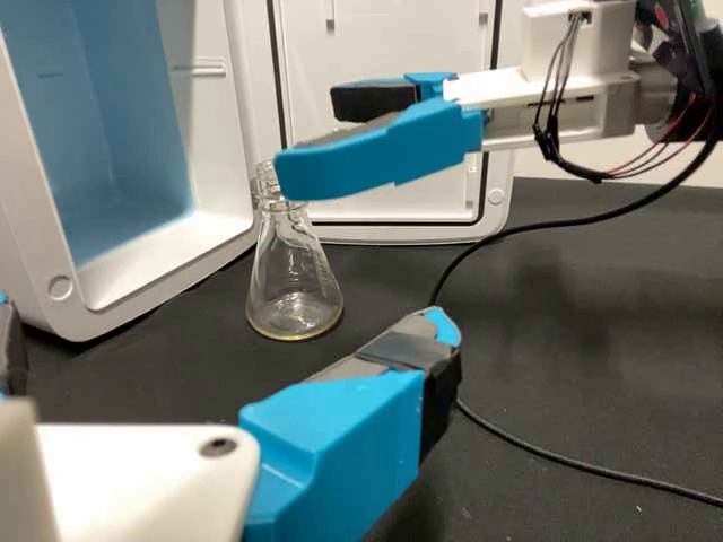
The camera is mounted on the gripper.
Input: Check: the flask at pixel (294, 271) nearer than 0.21 m to camera? Yes or no?
Output: no
Input: Next: the spot at (720, 276) or the spot at (193, 182), which is closer to the camera?
Output: The spot at (720, 276) is closest.
Input: Compare the spot at (174, 177) with the spot at (613, 328): which one is closer to the camera?
Output: The spot at (613, 328) sits closer.
Input: Give me the range from the camera to the spot at (407, 19).
Output: About 0.464 m.
Input: Which object has the greater depth, the spot at (105, 198) or the spot at (136, 246)?
Output: The spot at (105, 198) is farther.
